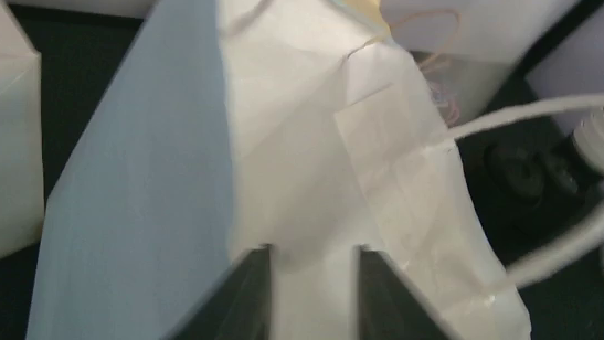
The approach-axis offset between the TCP and the small white bag near x=0, y=197 is 14.4 cm.
To line the gripper up with the small white bag near x=0, y=197, it needs to move 19.7 cm left.
